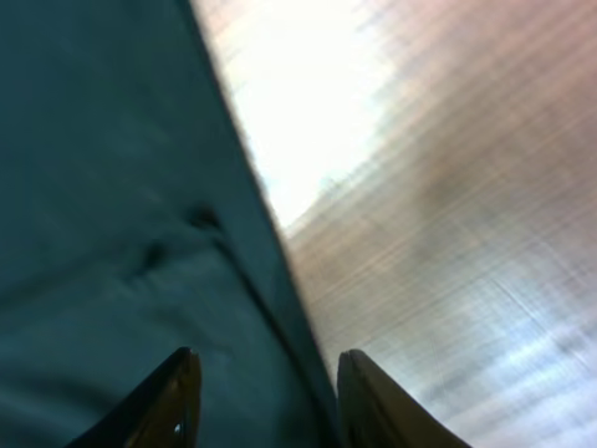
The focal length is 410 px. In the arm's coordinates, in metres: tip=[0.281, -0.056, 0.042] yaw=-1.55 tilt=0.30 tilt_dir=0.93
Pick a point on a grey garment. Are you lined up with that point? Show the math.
Grey garment: at (78, 254)
Where the gripper would land: (301, 287)
Gap right in the image ≈ -0.092 m
Gap up in the image ≈ 0.004 m
Image right, in the arm's axes = (cos(yaw), sin(yaw)) = (cos(-1.55), sin(-1.55)) = (0.021, -1.000)
Image up, in the arm's axes = (-sin(yaw), cos(yaw)) = (1.000, 0.021)
Move = gap right × image right + gap up × image up = -0.092 × (0.021, -1.000) + 0.004 × (1.000, 0.021) = (0.002, 0.092) m
Goal = tip + move = (0.281, -0.056) + (0.002, 0.092) = (0.283, 0.036) m
Length of the move = √(0.002² + 0.092²) = 0.092 m
Lined up (within 0.02 m)? 0.092 ≥ 0.02, so no
